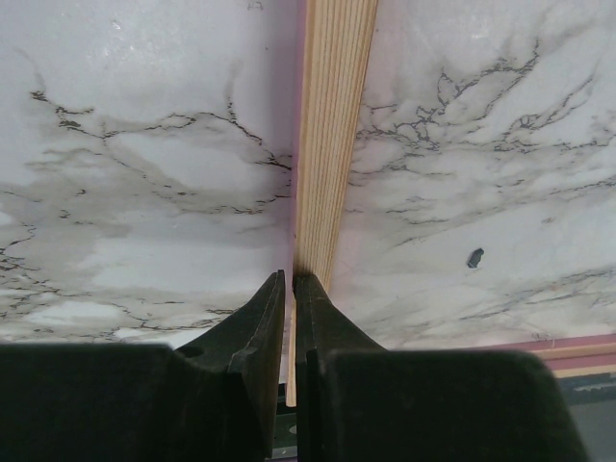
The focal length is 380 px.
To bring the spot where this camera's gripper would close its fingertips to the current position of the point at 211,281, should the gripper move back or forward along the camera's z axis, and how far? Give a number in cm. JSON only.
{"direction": "forward", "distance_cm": 2.6}

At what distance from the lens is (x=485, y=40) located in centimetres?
10.9

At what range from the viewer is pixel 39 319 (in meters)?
0.181

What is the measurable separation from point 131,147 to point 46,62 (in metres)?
0.031

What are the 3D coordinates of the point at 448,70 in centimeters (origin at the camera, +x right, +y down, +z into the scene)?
(4.2, -5.0, 11.4)

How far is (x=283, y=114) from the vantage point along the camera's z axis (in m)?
0.118

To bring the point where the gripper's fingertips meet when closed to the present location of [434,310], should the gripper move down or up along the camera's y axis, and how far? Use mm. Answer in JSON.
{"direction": "down", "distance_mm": 25}

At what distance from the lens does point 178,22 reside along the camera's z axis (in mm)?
96

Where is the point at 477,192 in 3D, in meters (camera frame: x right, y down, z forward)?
(0.068, -0.018, 0.153)

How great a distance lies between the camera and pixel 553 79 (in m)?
0.121

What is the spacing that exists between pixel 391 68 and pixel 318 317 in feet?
0.248

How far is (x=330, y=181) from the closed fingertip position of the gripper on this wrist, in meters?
0.047

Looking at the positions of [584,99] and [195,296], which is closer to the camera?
[584,99]

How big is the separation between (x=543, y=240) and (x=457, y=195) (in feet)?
0.212

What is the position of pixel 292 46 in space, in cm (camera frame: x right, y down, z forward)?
(-0.5, -5.2, 10.4)

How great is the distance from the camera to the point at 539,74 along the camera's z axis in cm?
11.9

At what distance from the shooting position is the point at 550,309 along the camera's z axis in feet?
0.781

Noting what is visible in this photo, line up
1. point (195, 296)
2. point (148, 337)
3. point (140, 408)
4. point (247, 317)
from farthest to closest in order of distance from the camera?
point (148, 337) > point (195, 296) > point (247, 317) > point (140, 408)

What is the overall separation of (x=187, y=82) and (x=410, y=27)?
0.065 meters

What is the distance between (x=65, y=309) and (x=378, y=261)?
0.150 meters

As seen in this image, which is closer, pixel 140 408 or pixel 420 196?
pixel 140 408

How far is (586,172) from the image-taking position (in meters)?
0.154

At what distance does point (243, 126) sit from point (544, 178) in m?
0.122

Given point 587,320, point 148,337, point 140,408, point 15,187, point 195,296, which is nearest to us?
point 140,408

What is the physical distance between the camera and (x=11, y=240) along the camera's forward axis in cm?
14.3

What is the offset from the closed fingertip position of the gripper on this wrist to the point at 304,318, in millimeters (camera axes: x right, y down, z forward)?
(5, 2, -53)

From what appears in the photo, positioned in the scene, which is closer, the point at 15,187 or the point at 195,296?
the point at 15,187
